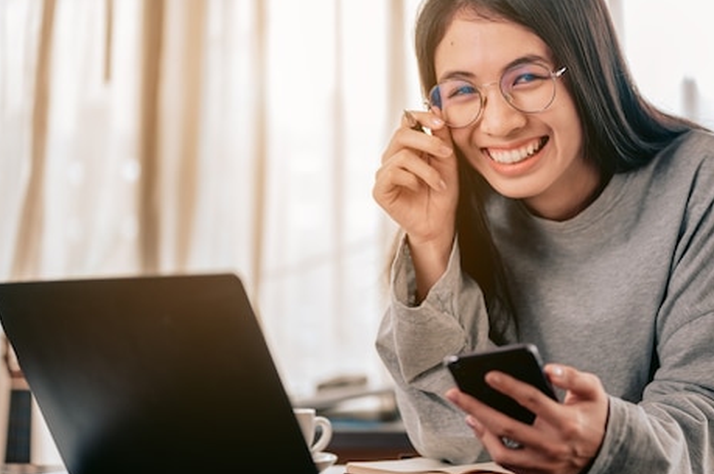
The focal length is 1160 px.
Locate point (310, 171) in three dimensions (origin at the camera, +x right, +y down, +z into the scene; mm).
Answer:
(-106, -148, 2639)

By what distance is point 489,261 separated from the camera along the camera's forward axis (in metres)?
1.54

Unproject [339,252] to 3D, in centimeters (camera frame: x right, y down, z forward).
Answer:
(-4, 3, 260)

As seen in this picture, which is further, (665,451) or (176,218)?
(176,218)

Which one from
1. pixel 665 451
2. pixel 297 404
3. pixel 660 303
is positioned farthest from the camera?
pixel 297 404

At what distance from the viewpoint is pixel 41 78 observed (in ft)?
9.10

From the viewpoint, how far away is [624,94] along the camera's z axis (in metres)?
1.45

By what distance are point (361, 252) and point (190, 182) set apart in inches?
17.9

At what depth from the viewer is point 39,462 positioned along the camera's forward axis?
2665 mm

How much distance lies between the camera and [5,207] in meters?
2.77

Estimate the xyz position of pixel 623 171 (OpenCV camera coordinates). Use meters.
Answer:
(0.34, -0.08, 1.47)

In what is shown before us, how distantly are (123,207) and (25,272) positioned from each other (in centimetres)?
27

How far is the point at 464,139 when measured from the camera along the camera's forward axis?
58.1 inches

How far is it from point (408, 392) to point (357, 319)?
1.14 meters

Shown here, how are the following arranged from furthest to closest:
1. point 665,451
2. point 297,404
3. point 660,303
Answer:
point 297,404
point 660,303
point 665,451

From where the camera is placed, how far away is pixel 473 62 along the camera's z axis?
140 cm

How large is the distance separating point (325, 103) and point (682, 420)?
5.42ft

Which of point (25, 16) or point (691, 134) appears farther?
point (25, 16)

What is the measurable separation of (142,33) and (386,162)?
1466 millimetres

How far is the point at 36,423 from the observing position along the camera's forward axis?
2.63 meters

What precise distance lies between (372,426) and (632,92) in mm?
1028

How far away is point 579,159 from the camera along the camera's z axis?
1.49 m
